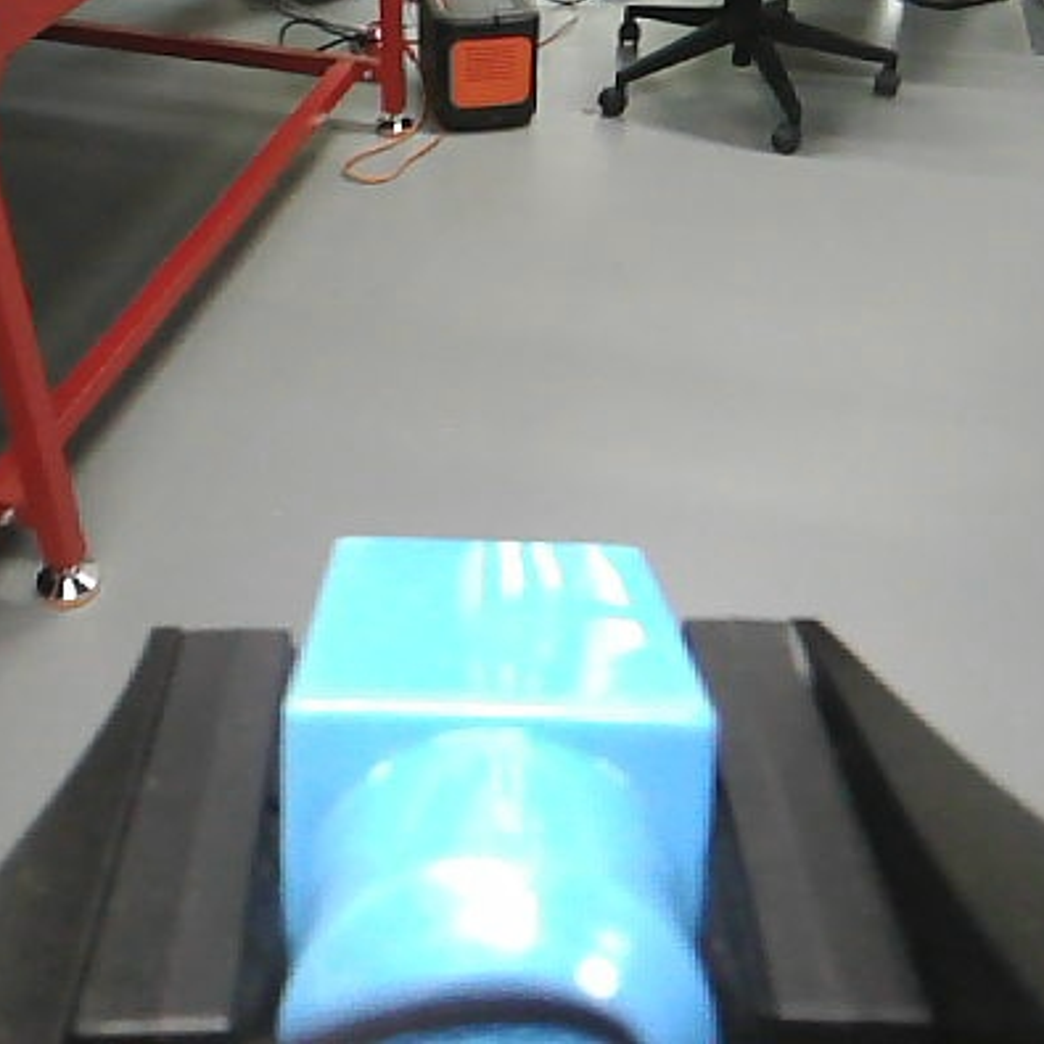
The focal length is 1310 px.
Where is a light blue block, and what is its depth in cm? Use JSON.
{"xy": [500, 720], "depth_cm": 8.9}
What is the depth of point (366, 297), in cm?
216.2
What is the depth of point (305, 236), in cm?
231.2
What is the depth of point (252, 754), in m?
0.096
